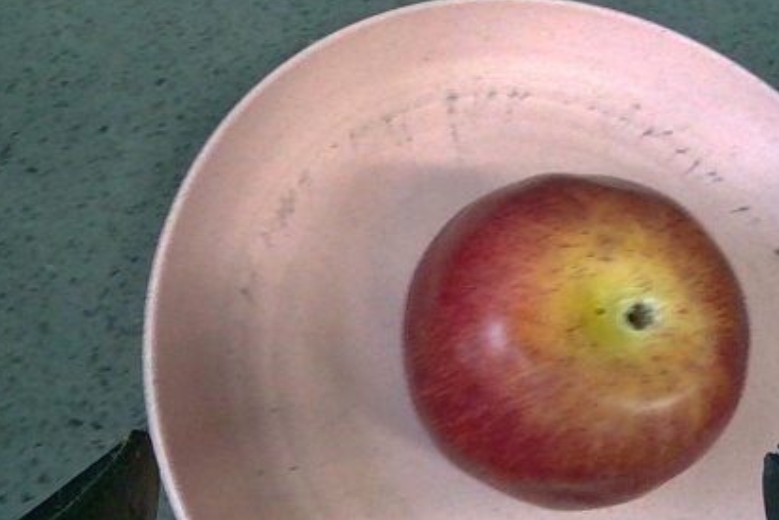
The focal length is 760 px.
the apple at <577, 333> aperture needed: 7.6 centimeters.
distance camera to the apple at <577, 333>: 15.0 centimeters.
